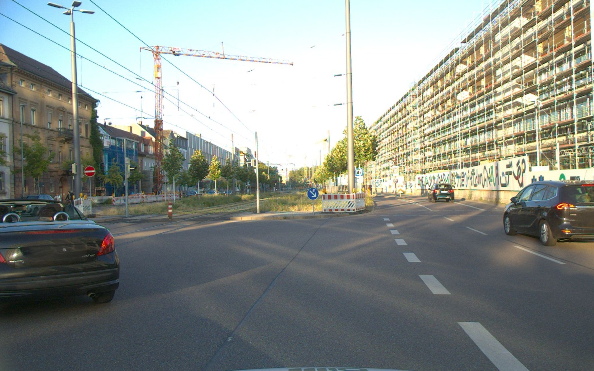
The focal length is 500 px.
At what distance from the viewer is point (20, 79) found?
56.0m

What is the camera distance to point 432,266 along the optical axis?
31.2ft

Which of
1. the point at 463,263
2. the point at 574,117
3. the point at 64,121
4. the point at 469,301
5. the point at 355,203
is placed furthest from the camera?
the point at 64,121

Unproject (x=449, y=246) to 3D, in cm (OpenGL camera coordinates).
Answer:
(369, -153, -1244)

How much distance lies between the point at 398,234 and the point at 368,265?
621 centimetres

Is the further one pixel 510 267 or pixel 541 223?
pixel 541 223

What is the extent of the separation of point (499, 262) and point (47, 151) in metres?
51.8

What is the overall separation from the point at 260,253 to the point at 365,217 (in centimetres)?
1318

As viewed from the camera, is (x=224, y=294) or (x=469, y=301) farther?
(x=224, y=294)

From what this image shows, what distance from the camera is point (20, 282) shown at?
5.53 meters

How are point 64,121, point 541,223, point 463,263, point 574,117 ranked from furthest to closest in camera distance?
point 64,121, point 574,117, point 541,223, point 463,263

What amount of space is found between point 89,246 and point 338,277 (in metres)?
4.16

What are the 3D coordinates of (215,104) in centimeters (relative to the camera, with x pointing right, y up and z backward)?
(-511, 438, -2943)

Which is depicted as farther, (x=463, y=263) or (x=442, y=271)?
(x=463, y=263)

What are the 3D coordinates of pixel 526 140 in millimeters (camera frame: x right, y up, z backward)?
(22469, 4007, -50090)

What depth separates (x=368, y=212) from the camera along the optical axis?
2809 centimetres

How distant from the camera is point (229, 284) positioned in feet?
26.2

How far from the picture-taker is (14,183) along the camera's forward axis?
5389 cm

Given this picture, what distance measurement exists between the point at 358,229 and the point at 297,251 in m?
6.16

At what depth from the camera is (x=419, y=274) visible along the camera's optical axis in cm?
858

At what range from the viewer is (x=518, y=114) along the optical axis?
52957 mm

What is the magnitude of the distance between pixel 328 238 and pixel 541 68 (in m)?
44.4

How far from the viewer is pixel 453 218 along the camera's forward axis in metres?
22.5
